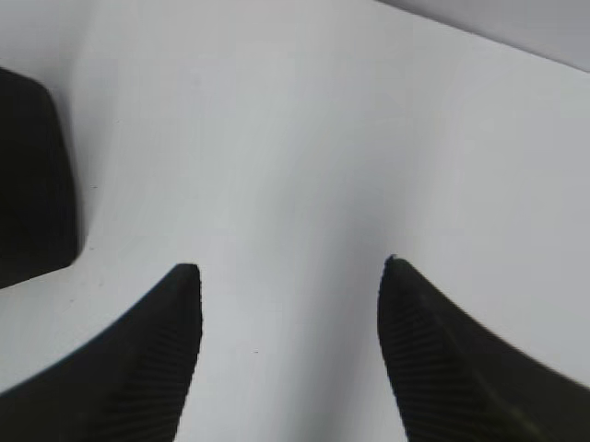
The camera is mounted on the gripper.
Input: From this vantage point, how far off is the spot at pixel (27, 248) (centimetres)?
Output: 33
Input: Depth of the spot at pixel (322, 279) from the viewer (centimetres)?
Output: 40
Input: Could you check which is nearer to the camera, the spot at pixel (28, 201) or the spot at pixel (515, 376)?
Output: spot at pixel (515, 376)
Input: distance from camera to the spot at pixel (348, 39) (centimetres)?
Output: 40
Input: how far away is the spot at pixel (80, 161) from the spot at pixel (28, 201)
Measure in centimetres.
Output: 8
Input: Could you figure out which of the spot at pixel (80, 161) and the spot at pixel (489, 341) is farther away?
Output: spot at pixel (80, 161)
